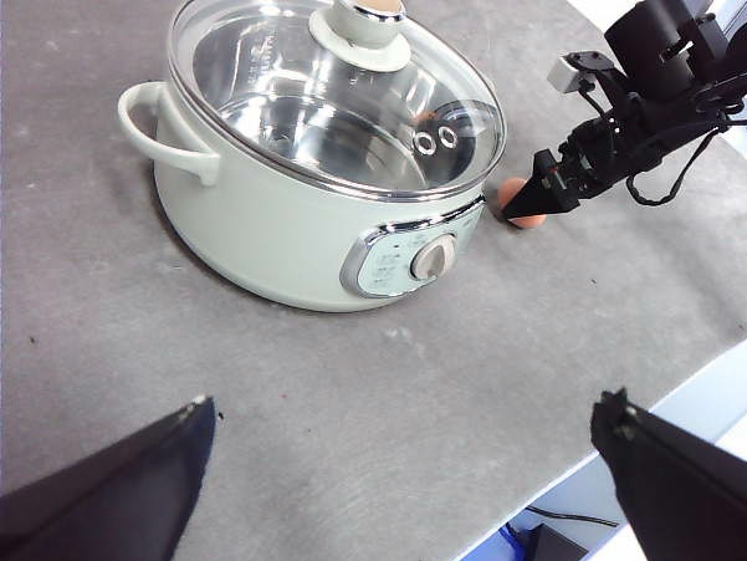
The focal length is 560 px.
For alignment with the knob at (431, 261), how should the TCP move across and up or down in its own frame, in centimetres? 1.8 centimetres right, 4.3 centimetres down
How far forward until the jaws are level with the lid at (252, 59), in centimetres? about 35.9 centimetres
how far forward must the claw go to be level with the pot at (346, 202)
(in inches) about 8.5 inches
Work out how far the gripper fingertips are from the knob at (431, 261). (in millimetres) about 270 millimetres
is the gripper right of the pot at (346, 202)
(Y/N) Y
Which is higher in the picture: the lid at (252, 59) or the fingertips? the lid at (252, 59)
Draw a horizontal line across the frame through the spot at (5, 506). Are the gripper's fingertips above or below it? above
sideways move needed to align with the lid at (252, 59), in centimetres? 11.8 centimetres left
